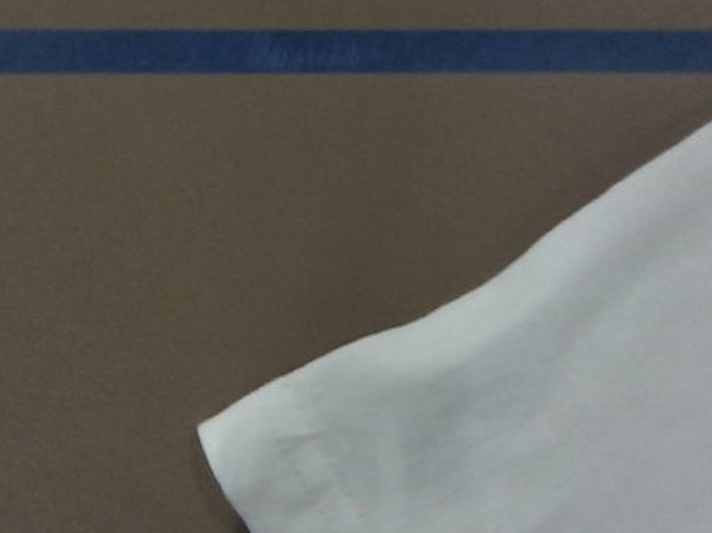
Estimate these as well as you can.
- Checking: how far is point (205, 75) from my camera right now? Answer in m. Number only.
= 0.157
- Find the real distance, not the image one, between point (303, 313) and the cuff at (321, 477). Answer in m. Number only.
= 0.034
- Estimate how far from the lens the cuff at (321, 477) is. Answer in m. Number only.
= 0.153
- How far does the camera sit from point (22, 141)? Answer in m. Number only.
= 0.153
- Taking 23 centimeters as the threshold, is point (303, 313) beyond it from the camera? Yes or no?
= no
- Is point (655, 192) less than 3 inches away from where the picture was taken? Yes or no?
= no
